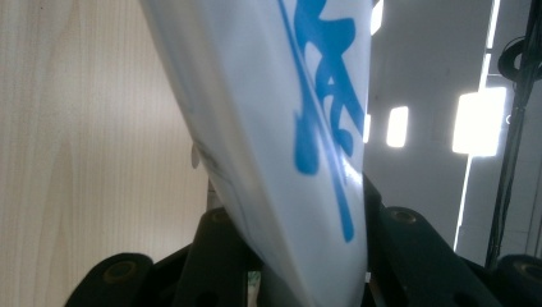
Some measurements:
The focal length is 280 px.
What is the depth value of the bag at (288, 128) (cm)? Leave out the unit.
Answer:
5.9
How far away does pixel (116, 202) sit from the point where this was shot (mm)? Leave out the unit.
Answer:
228
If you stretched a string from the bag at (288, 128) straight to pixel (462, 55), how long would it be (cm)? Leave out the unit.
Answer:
191.2
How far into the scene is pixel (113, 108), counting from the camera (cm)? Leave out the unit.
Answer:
21.1
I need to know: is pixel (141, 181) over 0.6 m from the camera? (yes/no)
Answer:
No.
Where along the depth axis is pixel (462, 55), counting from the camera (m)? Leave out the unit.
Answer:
1.546
